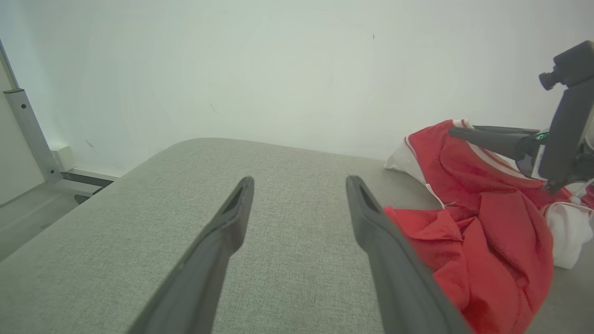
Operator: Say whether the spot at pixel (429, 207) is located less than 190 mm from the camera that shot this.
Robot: no
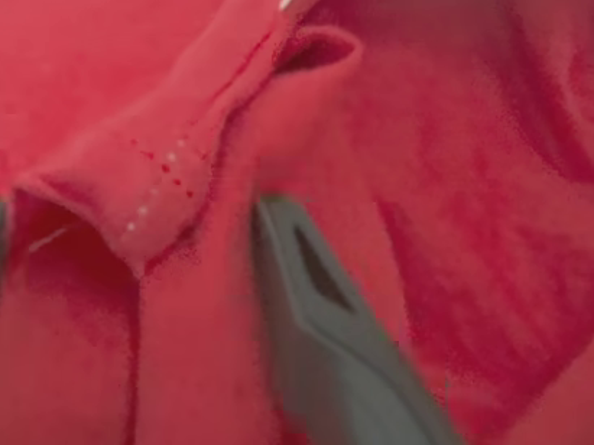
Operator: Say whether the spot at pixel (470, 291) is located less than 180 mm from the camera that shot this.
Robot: yes
